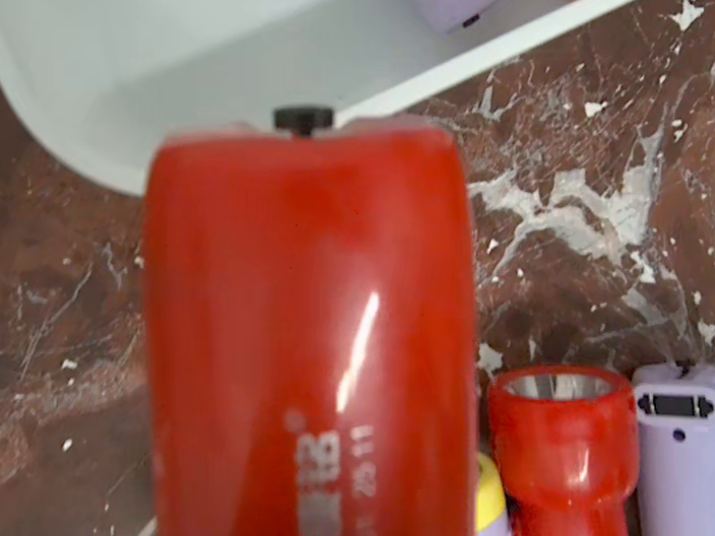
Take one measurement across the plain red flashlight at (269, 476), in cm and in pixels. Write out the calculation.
Actual size ≈ 3.4 cm
Opposite edges: (153, 479), (476, 471)
Size in pixels = √((476 - 153)² + (479 - 471)²) = 323 px
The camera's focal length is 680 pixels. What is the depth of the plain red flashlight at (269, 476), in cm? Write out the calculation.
Depth = focal length × actual size / size in pixels = 680 × 3.4 / 323 = 7.2 cm
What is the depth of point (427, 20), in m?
0.248
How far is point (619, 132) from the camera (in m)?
0.254
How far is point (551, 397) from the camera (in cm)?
21.9
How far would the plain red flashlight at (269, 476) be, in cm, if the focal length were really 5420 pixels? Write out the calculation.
Depth = focal length × actual size / size in pixels = 5420 × 3.4 / 323 = 57.1 cm
